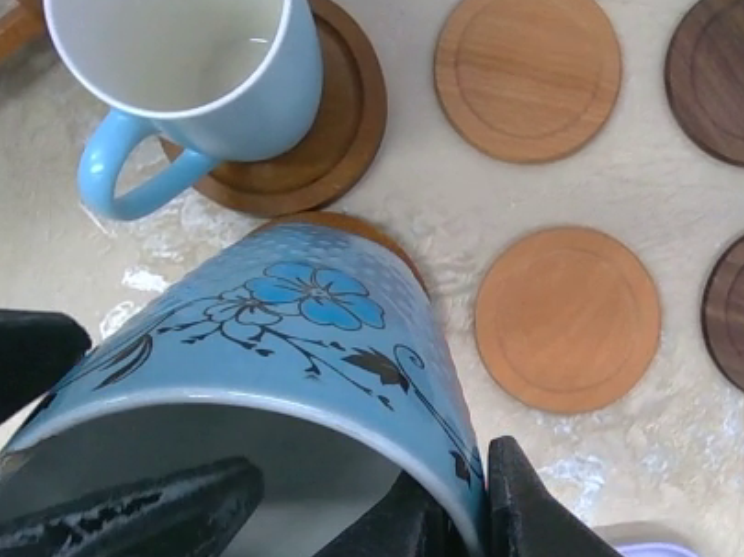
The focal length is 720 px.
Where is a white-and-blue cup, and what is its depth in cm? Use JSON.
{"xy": [182, 24], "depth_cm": 30.1}
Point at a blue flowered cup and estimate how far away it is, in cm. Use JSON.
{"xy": [298, 357], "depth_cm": 10.4}
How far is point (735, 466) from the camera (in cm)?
35.9
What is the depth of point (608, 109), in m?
0.34
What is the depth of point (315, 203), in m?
0.34
